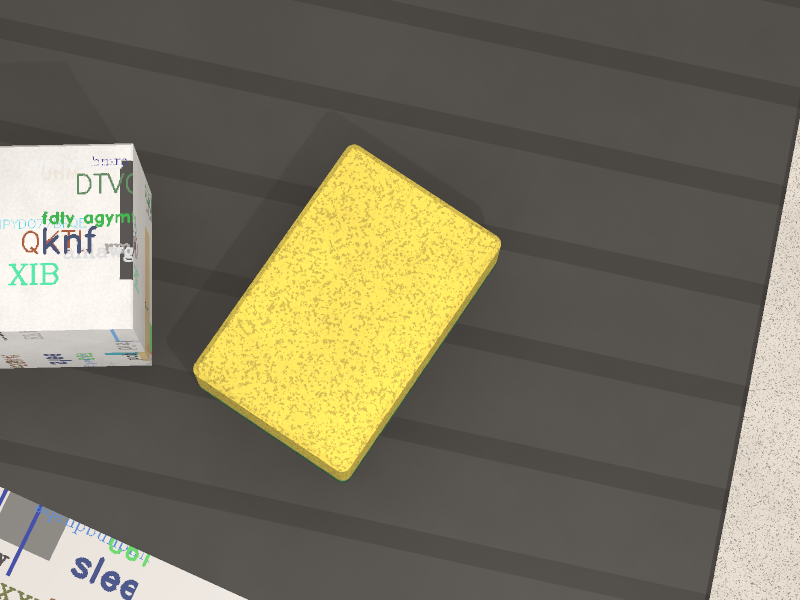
[INFO] the surface at (238,584) range from camera: 83 cm
[INFO] distance from camera to the sponge near (347,313): 82 cm
[INFO] estimated 3D distance, the sponge near (347,313) to the surface at (90,279): 10 cm
[INFO] camera depth of the surface at (90,279): 78 cm
